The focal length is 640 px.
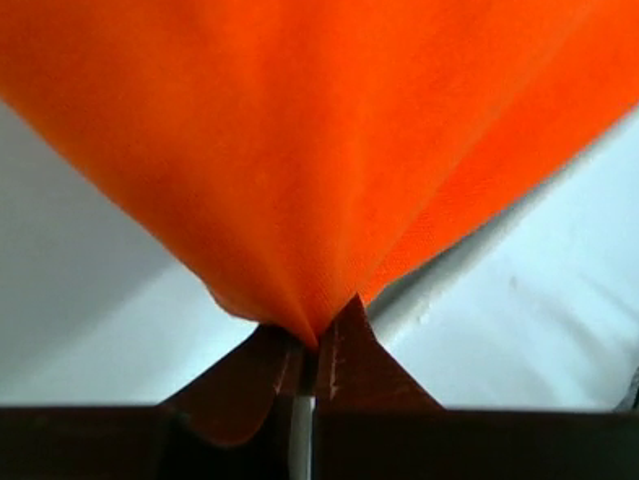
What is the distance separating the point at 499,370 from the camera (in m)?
0.421

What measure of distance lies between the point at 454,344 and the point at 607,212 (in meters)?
0.124

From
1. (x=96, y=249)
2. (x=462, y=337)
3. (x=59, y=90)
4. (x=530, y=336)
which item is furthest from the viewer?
(x=530, y=336)

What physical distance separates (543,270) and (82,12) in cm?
29.8

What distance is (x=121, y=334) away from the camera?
18.9cm

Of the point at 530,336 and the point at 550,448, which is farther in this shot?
the point at 530,336

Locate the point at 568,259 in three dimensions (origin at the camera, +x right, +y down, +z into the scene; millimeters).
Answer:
(148, 12, 374)

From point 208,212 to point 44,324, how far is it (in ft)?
0.213

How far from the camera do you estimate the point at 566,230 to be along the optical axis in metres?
0.345

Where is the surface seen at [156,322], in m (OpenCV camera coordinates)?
(-0.049, 0.025, 0.195)

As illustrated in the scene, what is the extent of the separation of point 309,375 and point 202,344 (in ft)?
0.390

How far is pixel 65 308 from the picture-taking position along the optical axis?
0.170m

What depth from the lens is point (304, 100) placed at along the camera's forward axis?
0.468ft

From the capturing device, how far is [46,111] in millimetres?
133

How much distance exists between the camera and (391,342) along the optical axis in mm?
289

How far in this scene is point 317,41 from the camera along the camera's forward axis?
0.469ft

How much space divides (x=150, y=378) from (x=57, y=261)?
0.211ft

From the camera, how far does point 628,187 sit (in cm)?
36.4

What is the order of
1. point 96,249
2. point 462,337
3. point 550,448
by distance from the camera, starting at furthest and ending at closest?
point 462,337 > point 96,249 > point 550,448

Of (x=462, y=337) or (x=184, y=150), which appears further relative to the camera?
(x=462, y=337)

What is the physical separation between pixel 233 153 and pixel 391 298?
16.3 cm

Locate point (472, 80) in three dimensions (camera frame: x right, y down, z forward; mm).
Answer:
(38, -40, 157)

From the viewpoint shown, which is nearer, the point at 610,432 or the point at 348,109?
the point at 610,432
